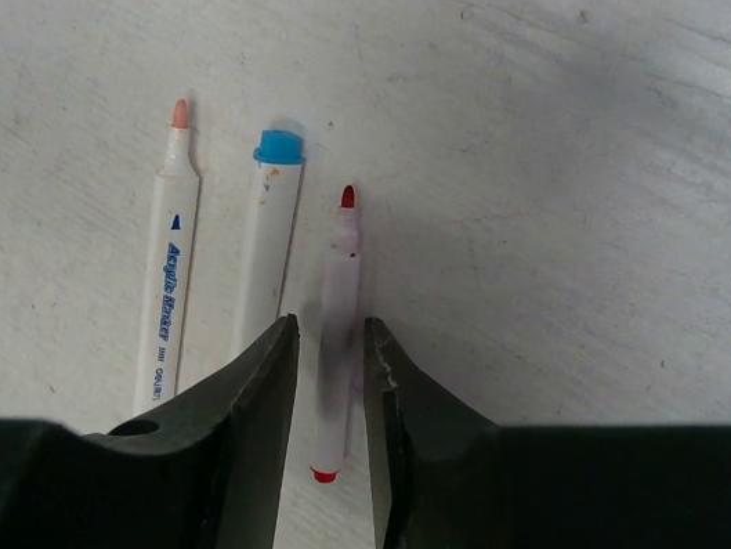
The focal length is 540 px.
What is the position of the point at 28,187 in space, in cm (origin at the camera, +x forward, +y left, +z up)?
(18.4, 11.7, 3.0)

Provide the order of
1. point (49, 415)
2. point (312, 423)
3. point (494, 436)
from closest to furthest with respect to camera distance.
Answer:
point (494, 436) → point (312, 423) → point (49, 415)

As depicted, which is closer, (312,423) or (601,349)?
(601,349)

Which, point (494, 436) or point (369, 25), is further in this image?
point (369, 25)

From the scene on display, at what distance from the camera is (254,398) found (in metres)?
0.091

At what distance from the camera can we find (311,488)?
6.88 inches

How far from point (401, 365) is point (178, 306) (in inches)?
3.55

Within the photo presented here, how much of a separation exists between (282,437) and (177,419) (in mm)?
50

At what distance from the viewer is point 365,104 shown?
13.4cm

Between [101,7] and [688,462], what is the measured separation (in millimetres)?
178

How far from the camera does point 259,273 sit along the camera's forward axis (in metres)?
0.150

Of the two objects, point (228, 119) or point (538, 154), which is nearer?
point (538, 154)

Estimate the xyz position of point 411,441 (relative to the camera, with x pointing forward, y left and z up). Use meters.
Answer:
(0.069, -0.006, -0.021)

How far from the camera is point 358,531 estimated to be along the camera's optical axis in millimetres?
173

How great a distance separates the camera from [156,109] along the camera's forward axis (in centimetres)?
15.6

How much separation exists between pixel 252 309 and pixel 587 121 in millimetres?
98

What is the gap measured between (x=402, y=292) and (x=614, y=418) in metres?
0.061

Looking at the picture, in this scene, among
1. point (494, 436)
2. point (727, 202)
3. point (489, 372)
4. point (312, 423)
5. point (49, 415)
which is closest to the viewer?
point (494, 436)

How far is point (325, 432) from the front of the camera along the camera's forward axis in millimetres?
160

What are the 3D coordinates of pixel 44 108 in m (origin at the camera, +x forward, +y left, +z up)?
(0.171, 0.104, 0.054)

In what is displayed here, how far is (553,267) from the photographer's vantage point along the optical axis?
0.129m

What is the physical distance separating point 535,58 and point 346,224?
5.9 cm

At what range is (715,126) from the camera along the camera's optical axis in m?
0.110
